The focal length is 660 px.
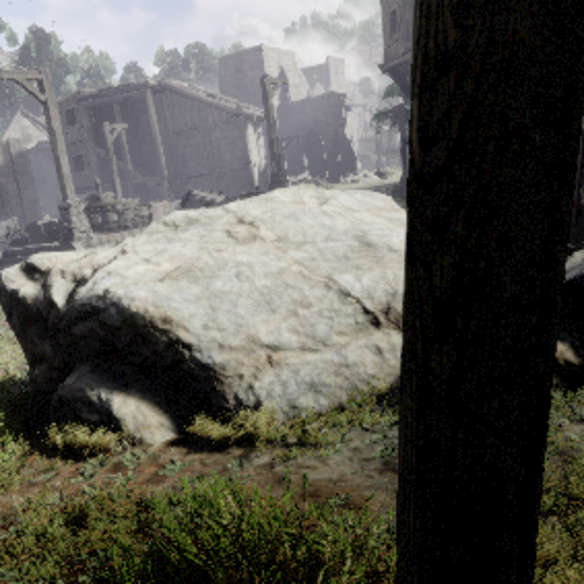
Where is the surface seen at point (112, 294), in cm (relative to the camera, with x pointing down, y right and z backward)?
(2, -193, -696)

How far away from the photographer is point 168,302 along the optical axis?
696 cm

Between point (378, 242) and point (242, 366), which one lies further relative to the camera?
point (378, 242)

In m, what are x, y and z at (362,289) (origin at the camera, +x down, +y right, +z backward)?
(0.00, 0.79, -7.78)

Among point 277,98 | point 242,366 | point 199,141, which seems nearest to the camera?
point 242,366

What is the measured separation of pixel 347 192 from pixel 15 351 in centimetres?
673

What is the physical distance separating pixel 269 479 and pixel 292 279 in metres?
2.95

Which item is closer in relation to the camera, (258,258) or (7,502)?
(7,502)

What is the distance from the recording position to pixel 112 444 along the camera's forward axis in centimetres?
637

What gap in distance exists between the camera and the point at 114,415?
261 inches

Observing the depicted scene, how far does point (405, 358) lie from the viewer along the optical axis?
2129 mm

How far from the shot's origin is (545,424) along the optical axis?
6.77 ft

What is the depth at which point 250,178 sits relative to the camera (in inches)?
1696

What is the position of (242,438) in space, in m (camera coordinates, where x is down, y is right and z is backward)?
(1.41, -0.48, -6.21)

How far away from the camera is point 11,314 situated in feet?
26.1

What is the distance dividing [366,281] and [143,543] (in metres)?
4.50

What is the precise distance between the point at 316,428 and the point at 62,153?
15198mm

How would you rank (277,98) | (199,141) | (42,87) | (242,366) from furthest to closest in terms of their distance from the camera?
(277,98)
(199,141)
(42,87)
(242,366)

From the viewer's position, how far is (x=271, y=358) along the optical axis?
22.9 feet

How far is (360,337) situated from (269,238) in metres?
1.97

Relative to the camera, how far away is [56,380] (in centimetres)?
751

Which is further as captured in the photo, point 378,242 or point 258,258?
point 378,242
